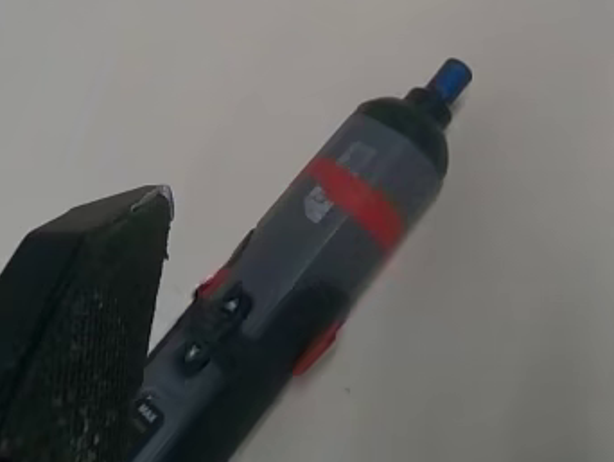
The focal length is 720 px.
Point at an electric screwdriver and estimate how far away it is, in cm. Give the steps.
Pixel: (271, 310)
Edge pixels: (223, 268), (323, 350)
Apparent span = √((323 - 223)² + (350 - 268)²) = 129 px
Real span ≈ 3.4 cm
Depth = focal length × real span / apparent span = 720 × 3.4 / 129 = 19.0 cm
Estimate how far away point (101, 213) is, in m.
0.084
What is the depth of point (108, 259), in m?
0.078
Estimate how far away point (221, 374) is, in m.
0.171
